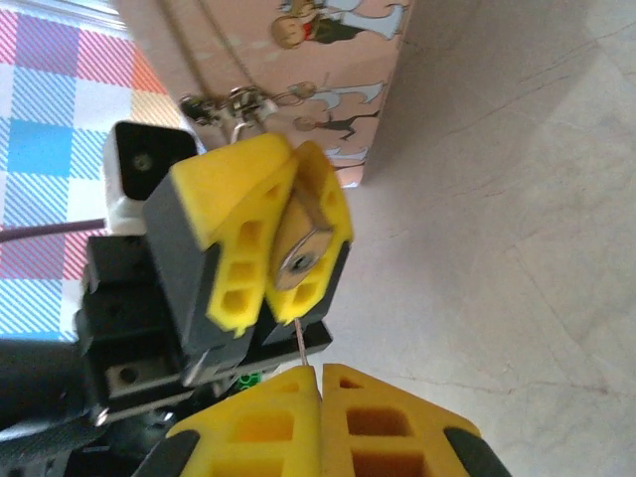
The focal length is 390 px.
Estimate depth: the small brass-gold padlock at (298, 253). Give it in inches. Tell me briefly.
The distance between the lens and the small brass-gold padlock at (298, 253) is 4.7 inches.
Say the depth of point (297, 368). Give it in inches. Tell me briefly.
Relative to the camera, point (297, 368) sits at a depth of 3.4 inches.
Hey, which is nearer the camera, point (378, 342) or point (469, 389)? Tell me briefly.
In the comparison between point (378, 342) and point (469, 389), the closer to the camera is point (469, 389).
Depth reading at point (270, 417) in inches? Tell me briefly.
Point (270, 417) lies at roughly 2.8 inches from the camera.
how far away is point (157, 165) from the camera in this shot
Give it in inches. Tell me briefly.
The distance from the camera to point (157, 165) is 7.3 inches.
